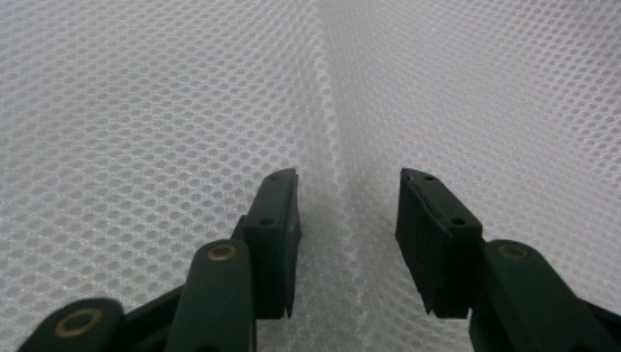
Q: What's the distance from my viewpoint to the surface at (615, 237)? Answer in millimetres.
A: 131
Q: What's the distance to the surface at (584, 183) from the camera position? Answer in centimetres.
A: 14.8
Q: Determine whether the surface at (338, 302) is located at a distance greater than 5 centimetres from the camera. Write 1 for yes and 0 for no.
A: 1
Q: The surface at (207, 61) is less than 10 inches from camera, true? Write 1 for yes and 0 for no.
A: 1
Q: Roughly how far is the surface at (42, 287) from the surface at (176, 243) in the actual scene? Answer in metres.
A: 0.041
